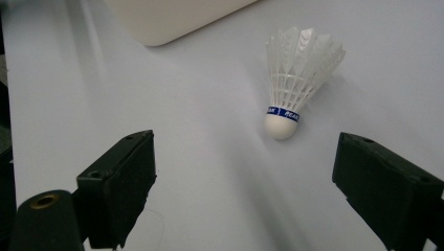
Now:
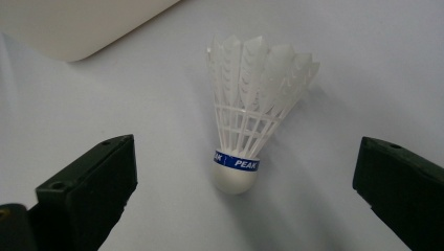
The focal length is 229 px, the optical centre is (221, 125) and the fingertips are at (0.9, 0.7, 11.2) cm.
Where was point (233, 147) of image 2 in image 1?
[283, 103]
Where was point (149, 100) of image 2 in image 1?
[212, 79]
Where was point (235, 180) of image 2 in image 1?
[283, 126]
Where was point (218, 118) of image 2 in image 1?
[273, 84]
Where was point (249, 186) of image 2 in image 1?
[291, 134]
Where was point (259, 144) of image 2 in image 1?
[301, 103]
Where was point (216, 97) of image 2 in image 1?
[274, 69]
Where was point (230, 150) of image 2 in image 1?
[281, 105]
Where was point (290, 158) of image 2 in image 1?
[319, 121]
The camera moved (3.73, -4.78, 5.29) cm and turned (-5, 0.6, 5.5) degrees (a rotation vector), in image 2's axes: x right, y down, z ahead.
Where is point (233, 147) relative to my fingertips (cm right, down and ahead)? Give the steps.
Same point in image 1: (283, 103)
Lens distortion: small
With the camera's turn undone = (283, 103) rotated by (5, -0.6, -5.5) degrees = (278, 77)
Shift in y = 77 - 147 = -70 px
Pixels from centre = 77 - 125 = -48 px
Depth = (focal length · move down - pixels from centre · move ahead) / shift = (229 · (-4.78) - (-48) · 5.29) / (-70) = (-1094.62 - (-253.92)) / (-70) = -840.7 / (-70) = 12.0 cm
Right of the camera = (x - centre x) · depth / focal length = (233 - 221) · 12.0 / 229 = 0.6 cm
Down from the camera = (y - centre y) · depth / focal length = (147 - 125) · 12.0 / 229 = 1.2 cm
From the fingertips = (right, down, depth) - fingertips = (0.6, 1.2, 12.0) - (0.9, 0.7, 11.2) = (-0.3, 0.5, 0.8) cm
Between the fingers? yes
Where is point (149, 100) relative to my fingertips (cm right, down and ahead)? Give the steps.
Same point in image 1: (212, 79)
Lens distortion: small
With the camera's turn undone = (212, 79) rotated by (5, -0.6, -5.5) degrees = (204, 59)
Shift in x = 204 - 149 = 55 px
Pixels from centre = 204 - 221 = -17 px
Depth = (focal length · move right - pixels from centre · move ahead) / shift = (229 · 3.73 - (-17) · 5.29) / 55 = (854.17 - (-89.93)) / 55 = 944.1 / 55 = 17.2 cm
Right of the camera = (x - centre x) · depth / focal length = (149 - 221) · 17.2 / 229 = -5.4 cm
Down from the camera = (y - centre y) · depth / focal length = (100 - 125) · 17.2 / 229 = -1.9 cm
From the fingertips = (right, down, depth) - fingertips = (-5.4, -1.9, 17.2) - (0.9, 0.7, 11.2) = (-6.3, -2.6, 6.0) cm
Between the fingers? no
